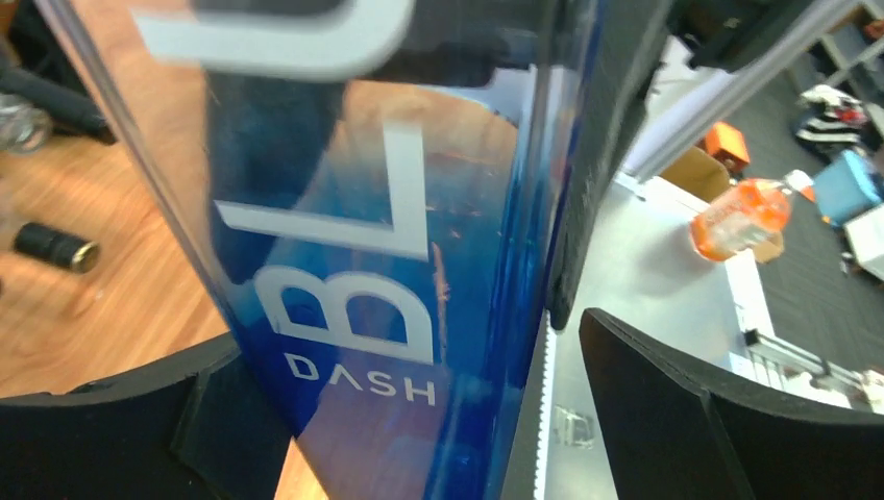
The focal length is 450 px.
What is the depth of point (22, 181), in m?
0.440
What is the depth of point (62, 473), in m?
0.056
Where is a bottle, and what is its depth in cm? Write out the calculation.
Location: (746, 214)
Endpoints: (732, 186), (769, 238)
Span in pixels = √((769 − 732)² + (238 − 186)²) = 64 px
True span ≈ 11.1 cm
Depth = focal length × true span ÷ span in pixels = 450 × 11.1 ÷ 64 = 78.0 cm
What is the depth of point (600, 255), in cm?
74.2
